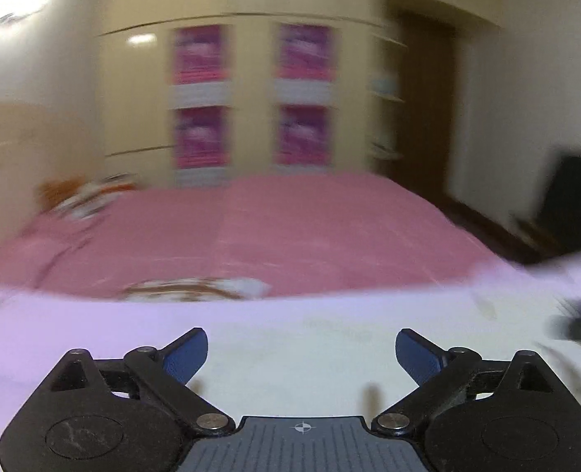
### distance the smooth lilac sheet at (55, 336) and the spot at (91, 82)
In feet, please. Just the number.
8.0

### Where along the depth axis is the smooth lilac sheet at (55, 336), counting from the camera in feet? Just the number.
0.8

### depth from camera for the spot at (91, 82)
In feet, please. Just the number.
6.0

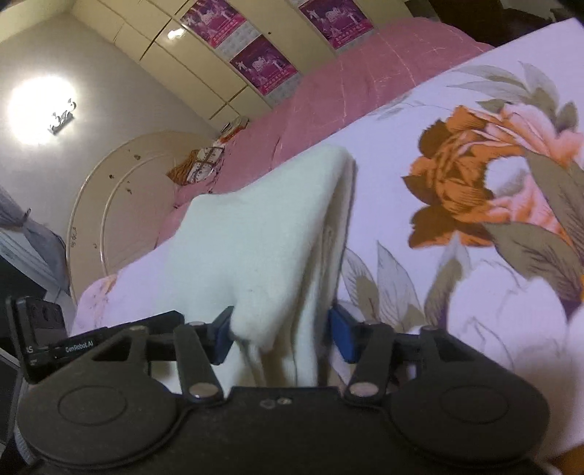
### distance the round headboard at (120, 204) and the patterned pillow at (200, 164)
In feet, please. Just the number.
2.1

### Where along the depth axis is the round headboard at (120, 204), counting from the camera in feet? Just the number.
5.0

### depth from camera for the patterned pillow at (200, 164)
In feet, please. Just the number.
6.1

